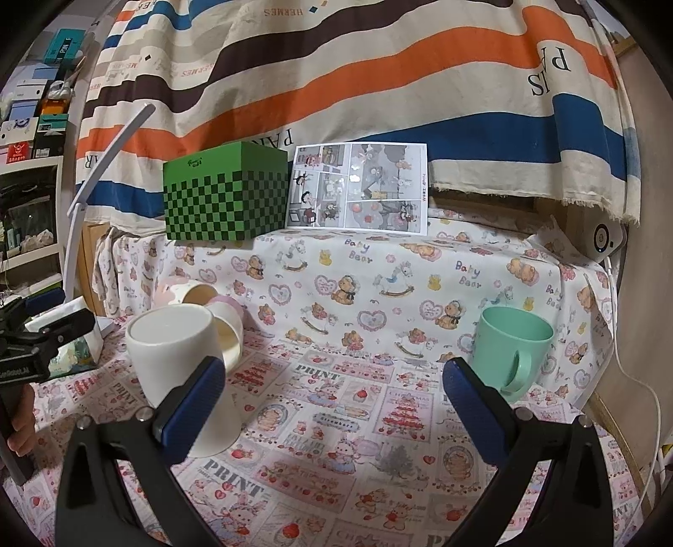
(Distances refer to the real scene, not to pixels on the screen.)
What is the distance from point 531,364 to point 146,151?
2.238 feet

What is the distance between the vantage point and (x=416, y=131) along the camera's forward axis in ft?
1.154

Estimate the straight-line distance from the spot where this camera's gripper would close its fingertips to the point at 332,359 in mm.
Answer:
200

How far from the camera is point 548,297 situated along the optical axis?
0.239 meters

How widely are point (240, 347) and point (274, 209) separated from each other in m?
0.216

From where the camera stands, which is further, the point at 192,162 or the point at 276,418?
the point at 192,162

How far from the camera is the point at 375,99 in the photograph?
1.128 ft

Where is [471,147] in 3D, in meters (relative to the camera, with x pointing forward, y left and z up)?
(0.275, -0.184, 0.184)

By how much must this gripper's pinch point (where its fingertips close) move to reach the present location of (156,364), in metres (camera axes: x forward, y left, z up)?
(0.003, 0.116, -0.015)

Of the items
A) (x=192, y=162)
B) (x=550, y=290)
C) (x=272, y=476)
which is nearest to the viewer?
(x=272, y=476)

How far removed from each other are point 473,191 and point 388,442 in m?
0.312

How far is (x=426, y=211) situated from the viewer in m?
0.363

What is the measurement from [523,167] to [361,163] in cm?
25.0

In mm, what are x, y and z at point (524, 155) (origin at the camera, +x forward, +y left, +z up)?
(227, -237, 161)

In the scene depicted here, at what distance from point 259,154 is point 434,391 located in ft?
1.232

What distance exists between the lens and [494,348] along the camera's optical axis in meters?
0.210

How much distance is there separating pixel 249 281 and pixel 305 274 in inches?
3.72

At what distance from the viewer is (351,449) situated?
18.5 centimetres

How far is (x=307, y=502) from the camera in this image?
0.436ft

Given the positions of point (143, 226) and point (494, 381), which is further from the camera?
point (143, 226)

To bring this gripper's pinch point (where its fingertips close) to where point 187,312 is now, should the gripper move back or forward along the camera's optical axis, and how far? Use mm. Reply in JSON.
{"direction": "forward", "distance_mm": 51}

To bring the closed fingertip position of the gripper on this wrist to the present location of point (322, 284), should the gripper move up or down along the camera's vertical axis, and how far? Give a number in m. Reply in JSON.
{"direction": "up", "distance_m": 0.036}

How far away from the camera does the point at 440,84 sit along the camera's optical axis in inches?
10.28

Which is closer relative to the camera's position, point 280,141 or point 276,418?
point 276,418

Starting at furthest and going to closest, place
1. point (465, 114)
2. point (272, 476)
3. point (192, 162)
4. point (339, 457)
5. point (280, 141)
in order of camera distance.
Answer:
point (280, 141), point (192, 162), point (465, 114), point (339, 457), point (272, 476)

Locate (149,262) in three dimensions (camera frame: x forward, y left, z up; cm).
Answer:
(42.7, 37.6, 4.4)

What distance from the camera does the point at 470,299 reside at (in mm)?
270
